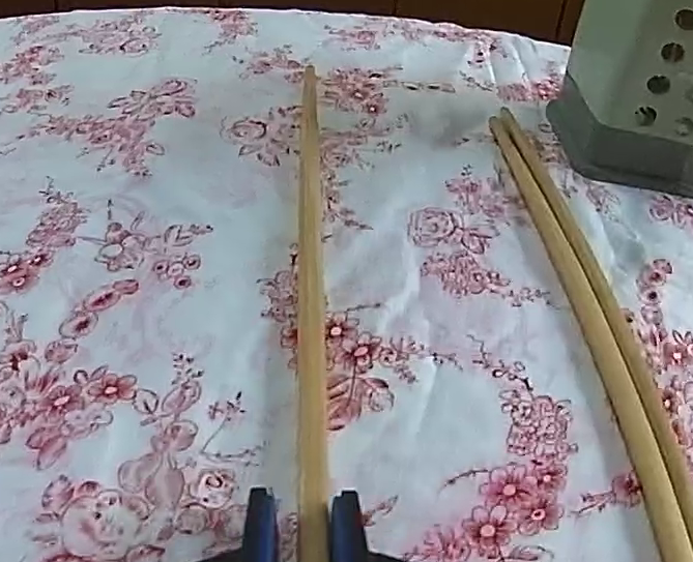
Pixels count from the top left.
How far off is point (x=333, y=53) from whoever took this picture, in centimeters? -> 28.2 cm.
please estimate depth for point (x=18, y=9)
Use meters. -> 1.229 m.
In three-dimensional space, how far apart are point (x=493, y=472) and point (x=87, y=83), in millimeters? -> 221 mm.
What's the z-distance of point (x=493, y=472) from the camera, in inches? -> 5.4 in.
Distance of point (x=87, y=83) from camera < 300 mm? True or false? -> True.
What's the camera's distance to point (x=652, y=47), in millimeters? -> 195 mm.
